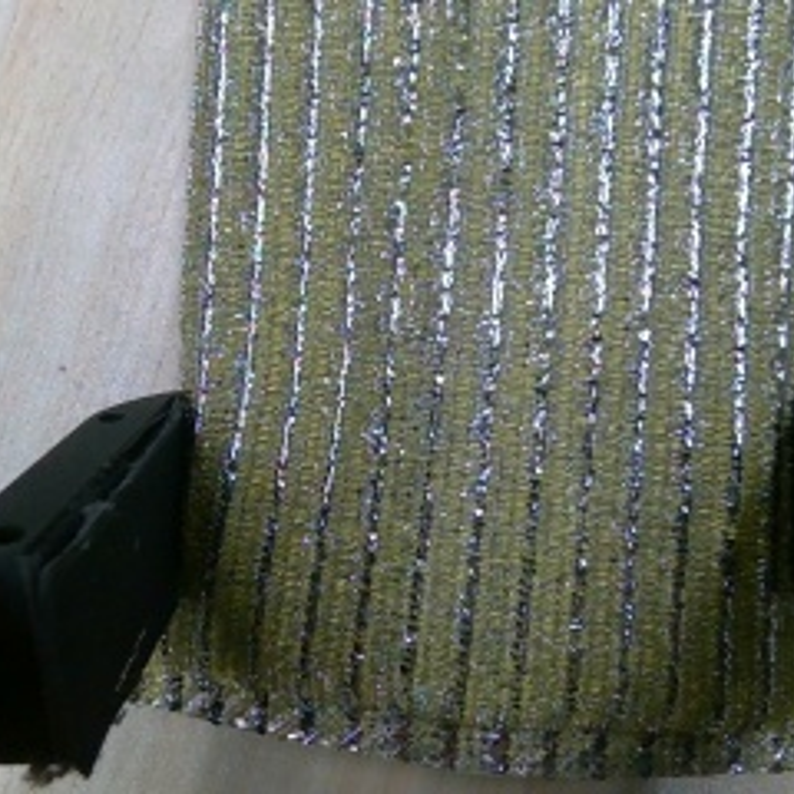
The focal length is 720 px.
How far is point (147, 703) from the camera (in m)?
0.10
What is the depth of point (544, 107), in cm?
8.7
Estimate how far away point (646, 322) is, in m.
0.09
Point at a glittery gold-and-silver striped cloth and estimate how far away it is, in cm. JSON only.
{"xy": [511, 180], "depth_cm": 8.7}
